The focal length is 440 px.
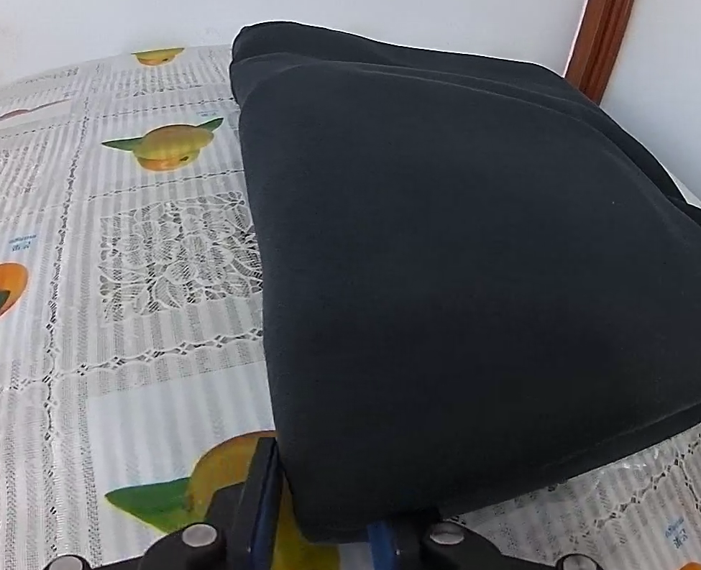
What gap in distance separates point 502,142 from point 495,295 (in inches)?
3.41

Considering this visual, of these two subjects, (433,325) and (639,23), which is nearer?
(433,325)

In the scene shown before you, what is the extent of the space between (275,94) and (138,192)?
0.340ft

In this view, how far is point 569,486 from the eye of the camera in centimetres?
14.0

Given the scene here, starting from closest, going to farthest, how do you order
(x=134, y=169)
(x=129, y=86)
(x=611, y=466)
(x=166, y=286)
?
(x=611, y=466) → (x=166, y=286) → (x=134, y=169) → (x=129, y=86)

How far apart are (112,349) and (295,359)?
9.5cm

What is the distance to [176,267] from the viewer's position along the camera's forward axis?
0.192m

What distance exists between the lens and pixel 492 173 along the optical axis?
0.512 feet

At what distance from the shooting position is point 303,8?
0.466m

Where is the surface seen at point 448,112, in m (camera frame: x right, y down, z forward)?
(0.044, -0.076, 0.182)

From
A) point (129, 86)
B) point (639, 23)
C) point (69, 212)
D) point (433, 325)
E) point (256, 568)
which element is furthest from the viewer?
point (639, 23)

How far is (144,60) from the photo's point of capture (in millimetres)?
402

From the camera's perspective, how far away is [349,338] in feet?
0.350

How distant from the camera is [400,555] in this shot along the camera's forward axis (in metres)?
0.071

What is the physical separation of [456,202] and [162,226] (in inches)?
5.75

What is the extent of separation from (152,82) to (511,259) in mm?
373

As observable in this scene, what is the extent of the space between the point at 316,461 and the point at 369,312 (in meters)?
0.039

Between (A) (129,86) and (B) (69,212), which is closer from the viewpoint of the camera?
(B) (69,212)

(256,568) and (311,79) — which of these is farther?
(311,79)

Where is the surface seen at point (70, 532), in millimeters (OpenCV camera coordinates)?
(-87, 75, 102)

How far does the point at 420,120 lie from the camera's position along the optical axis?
17.3 centimetres

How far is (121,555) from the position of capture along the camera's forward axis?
101 millimetres

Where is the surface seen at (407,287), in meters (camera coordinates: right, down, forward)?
(0.015, 0.000, 0.117)
